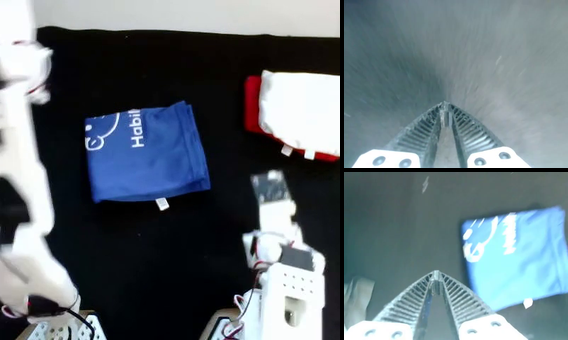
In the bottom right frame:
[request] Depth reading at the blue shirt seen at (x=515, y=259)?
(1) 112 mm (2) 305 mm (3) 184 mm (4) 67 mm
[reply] 2
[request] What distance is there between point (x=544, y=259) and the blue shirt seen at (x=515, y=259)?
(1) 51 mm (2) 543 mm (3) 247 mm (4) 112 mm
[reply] 1
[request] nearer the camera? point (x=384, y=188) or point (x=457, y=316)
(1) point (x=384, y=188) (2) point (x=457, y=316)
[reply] 2
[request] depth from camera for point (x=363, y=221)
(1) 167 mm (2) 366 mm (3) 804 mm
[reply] 2
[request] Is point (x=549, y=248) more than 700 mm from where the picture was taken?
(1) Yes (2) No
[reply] 2
